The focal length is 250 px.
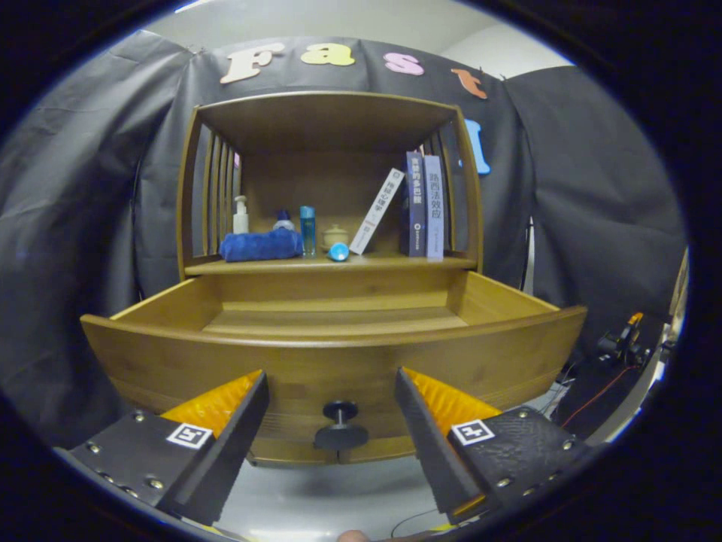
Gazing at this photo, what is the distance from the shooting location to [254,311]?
1.573 ft

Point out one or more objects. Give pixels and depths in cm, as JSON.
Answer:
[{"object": "white pump bottle", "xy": [240, 214], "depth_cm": 59.0}, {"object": "folded blue towel", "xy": [261, 244], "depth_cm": 45.9}, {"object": "countertop", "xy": [374, 262], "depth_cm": 42.1}, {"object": "small lidded jar", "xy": [335, 235], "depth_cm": 62.8}]

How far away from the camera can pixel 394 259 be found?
47.6cm

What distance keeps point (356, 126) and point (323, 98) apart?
16.4 cm

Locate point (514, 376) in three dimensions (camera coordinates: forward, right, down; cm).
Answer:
(17.5, 14.6, 10.7)

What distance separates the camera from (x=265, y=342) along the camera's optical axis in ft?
0.460

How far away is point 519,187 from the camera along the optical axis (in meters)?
0.851

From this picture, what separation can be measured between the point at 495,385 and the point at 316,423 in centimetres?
15.9

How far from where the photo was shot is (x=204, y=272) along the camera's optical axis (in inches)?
14.08

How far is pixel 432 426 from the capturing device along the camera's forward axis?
0.079 meters

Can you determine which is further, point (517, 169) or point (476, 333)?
point (517, 169)

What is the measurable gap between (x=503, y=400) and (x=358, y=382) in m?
0.159

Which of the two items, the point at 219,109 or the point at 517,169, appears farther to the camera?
the point at 517,169

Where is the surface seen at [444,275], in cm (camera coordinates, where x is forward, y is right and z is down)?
(50.2, 17.7, 1.0)

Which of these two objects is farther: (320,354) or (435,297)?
(435,297)

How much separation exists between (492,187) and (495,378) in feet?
3.012

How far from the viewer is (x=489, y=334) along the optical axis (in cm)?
15.8

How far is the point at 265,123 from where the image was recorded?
45.2 centimetres
